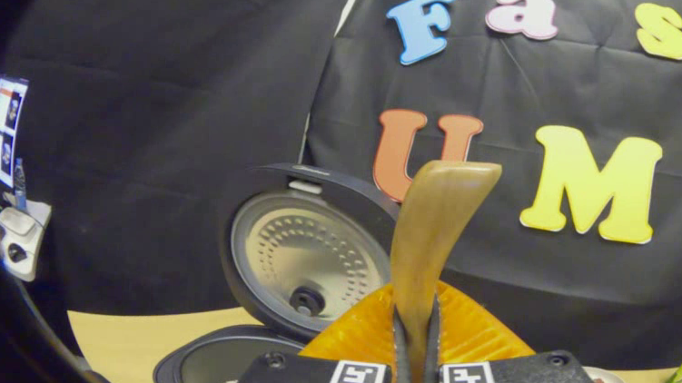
Prompt: In this image, which is closer: the point at <462, 189> or the point at <521, 223>? Answer in JSON.
Response: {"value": "point at <462, 189>"}

Prompt: camera distance: the point at <314, 131> less than the point at <523, 171>? Answer in JSON.
Response: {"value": false}

Prompt: For this image, determine the depth of the point at <607, 212>. (Unit: m) No need to be exact. Answer in JSON.
Response: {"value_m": 0.47}

Prompt: When you look at this picture and think about how far things are from the camera, which would you say is nearer, the point at <525, 289> or the point at <453, 326>? Answer in JSON.
Response: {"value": "point at <453, 326>"}

Prompt: Find the distance between the point at <525, 289> and the point at <453, 326>. (Unit: m) No need to be exact. Answer in JSON.
Response: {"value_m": 0.64}

